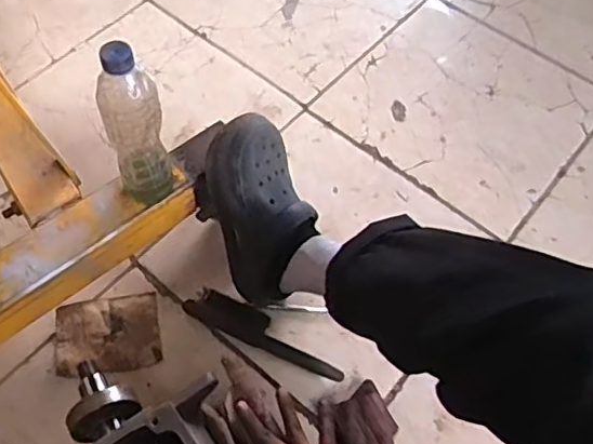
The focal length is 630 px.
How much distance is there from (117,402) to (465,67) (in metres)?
0.848

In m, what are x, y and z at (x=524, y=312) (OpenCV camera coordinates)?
(0.183, 0.073, 0.515)

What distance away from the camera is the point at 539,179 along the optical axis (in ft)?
3.431

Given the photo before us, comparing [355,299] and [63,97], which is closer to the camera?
[355,299]

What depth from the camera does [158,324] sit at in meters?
0.869

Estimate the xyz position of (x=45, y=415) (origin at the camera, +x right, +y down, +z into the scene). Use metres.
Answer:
(-0.327, 0.253, 0.803)

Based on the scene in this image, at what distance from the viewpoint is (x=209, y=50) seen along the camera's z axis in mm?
1143

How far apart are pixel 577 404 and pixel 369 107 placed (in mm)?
708

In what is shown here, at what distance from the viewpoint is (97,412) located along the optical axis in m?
0.662

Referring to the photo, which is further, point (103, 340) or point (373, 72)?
point (373, 72)

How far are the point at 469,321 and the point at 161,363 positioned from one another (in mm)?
452

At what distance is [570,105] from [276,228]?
2.127 ft

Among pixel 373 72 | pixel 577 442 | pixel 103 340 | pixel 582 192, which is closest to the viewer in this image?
pixel 577 442

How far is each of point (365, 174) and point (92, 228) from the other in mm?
460

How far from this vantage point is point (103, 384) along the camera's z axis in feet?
2.271

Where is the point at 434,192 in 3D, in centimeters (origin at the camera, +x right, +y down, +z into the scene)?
(22.2, -4.7, 102.3)

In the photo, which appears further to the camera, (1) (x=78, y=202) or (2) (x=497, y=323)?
(1) (x=78, y=202)

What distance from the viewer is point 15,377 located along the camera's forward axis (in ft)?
2.684

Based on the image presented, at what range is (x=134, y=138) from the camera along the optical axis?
67.4 cm

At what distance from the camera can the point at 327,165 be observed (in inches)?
40.79

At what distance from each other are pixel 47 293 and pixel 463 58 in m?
0.839

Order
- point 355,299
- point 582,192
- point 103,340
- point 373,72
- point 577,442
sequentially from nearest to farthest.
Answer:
point 577,442 → point 355,299 → point 103,340 → point 582,192 → point 373,72

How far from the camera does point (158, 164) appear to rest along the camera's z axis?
734mm
